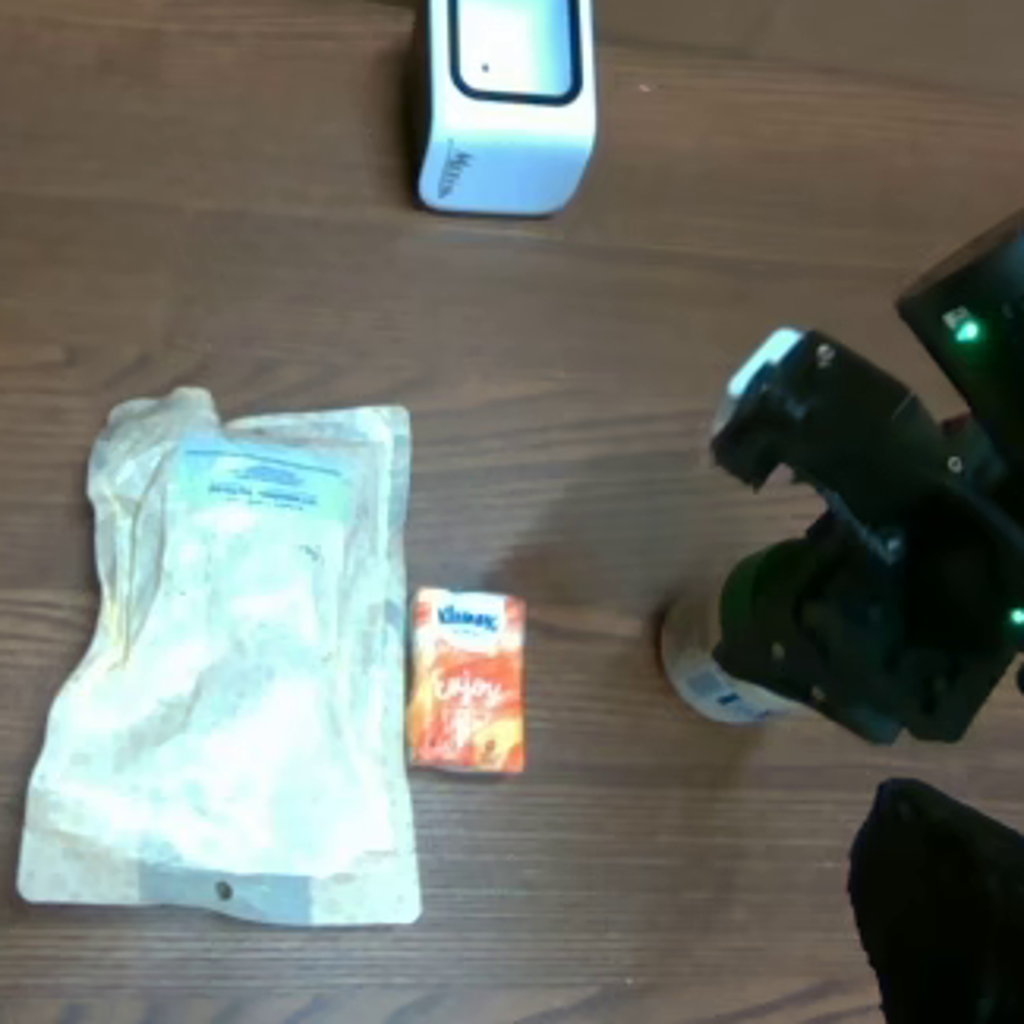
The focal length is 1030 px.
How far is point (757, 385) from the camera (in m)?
0.348
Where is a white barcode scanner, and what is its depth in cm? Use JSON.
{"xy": [505, 26], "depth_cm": 52.7}
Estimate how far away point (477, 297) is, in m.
0.550
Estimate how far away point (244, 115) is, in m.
0.568
